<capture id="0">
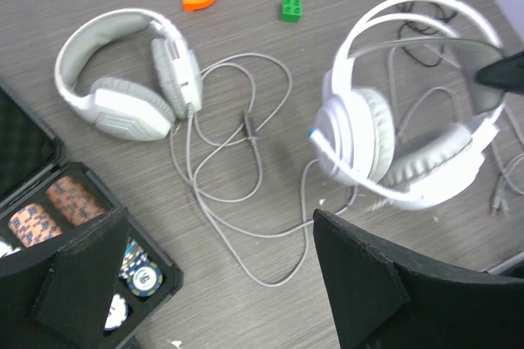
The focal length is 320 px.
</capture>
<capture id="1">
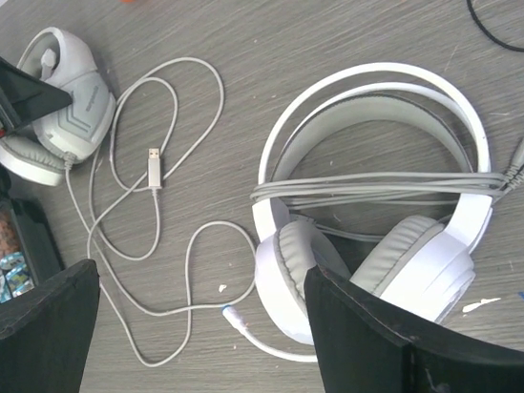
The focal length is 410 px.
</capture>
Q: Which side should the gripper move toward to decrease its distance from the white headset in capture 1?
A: Left.
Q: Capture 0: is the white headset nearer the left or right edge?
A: Left.
